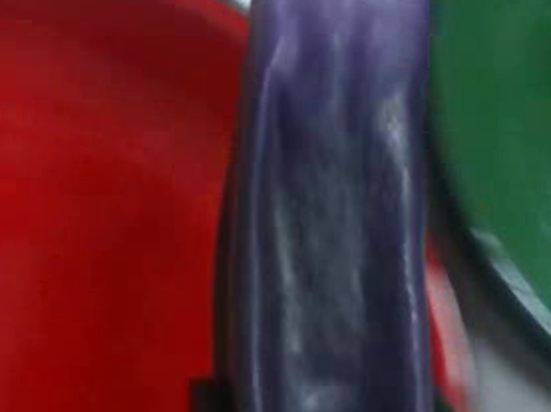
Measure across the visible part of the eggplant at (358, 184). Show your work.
Real size ≈ 2.5 cm
Edge pixels: (238, 185), (423, 184)
Size in pixels = √((423 - 238)² + (185 - 184)²) = 185 px
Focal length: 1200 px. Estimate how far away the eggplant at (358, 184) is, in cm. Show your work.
Distance = focal length · real size / size in pixels = 1200 · 2.5 / 185 = 16.2 cm
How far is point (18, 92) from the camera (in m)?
0.315
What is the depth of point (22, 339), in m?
0.296
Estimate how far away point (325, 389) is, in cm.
15.6
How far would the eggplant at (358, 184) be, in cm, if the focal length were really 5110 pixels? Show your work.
Distance = focal length · real size / size in pixels = 5110 · 2.5 / 185 = 69.1 cm
